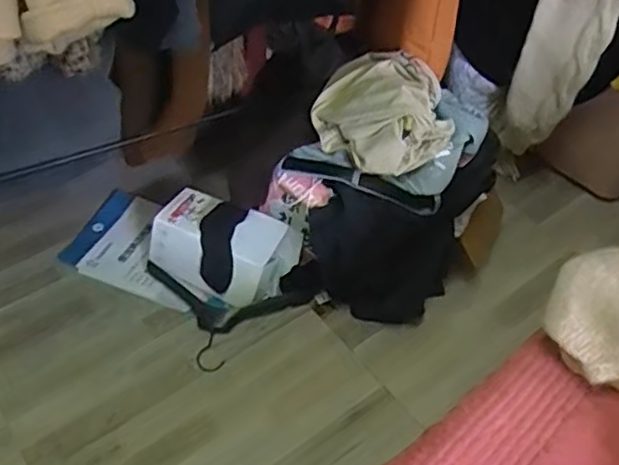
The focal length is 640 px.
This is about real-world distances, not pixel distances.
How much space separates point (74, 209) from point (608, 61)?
1.17 meters

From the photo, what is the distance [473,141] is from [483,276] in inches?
13.11

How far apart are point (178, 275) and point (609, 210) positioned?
3.188ft

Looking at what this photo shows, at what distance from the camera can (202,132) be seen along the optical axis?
4.987 feet

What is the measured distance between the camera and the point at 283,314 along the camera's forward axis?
4.176ft

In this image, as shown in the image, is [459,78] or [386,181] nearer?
[386,181]

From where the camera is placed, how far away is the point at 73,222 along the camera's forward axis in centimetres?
143.6

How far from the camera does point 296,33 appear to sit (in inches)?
54.37

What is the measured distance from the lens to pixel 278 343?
123.8 cm

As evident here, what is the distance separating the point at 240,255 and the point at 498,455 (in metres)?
0.71

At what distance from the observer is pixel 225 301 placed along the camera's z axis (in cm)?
127.7

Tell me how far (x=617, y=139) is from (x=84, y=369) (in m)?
1.21

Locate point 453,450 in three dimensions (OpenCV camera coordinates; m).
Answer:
(0.151, 0.227, 0.670)

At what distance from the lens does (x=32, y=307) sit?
126.1 centimetres

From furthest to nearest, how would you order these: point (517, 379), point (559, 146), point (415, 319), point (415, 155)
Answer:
point (559, 146)
point (415, 319)
point (415, 155)
point (517, 379)

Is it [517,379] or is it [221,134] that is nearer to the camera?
[517,379]

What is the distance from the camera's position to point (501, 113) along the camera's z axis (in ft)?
4.78

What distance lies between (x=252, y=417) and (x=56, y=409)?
1.114ft

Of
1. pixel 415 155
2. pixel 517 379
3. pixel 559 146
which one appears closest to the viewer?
pixel 517 379

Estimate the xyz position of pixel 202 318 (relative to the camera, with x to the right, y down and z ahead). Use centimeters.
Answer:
(-21.2, 16.9, 126.3)

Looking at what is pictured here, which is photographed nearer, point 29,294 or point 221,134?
point 29,294

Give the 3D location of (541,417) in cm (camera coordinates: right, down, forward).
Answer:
(24.9, 19.9, 68.8)

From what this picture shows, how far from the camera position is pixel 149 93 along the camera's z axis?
3.924 feet
